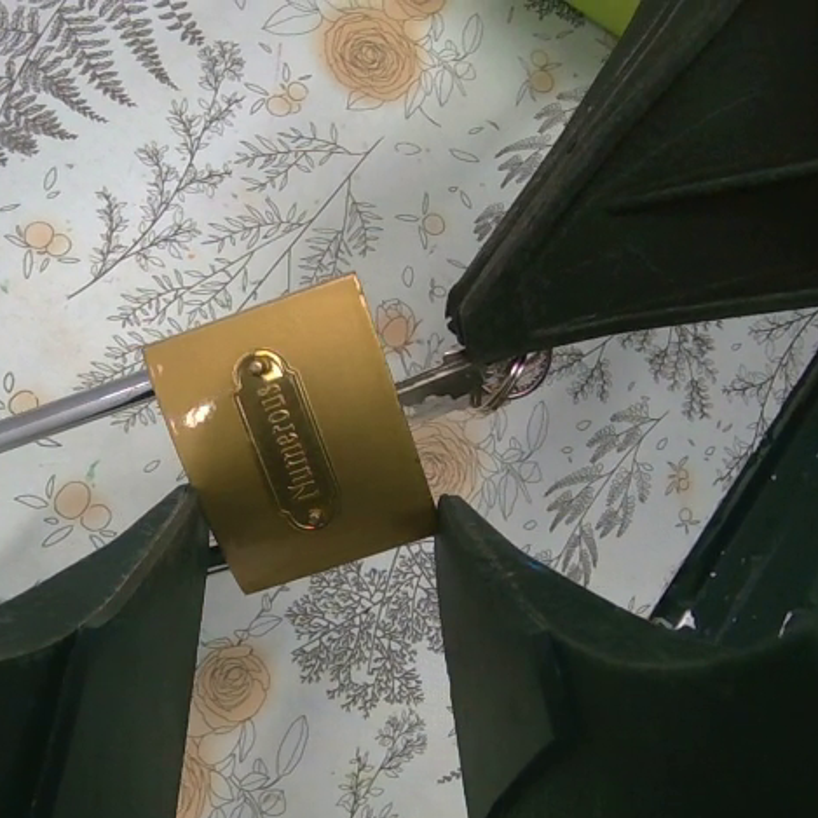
Give me the width of the brass padlock at (x=286, y=426), please. Answer: About 44 millimetres
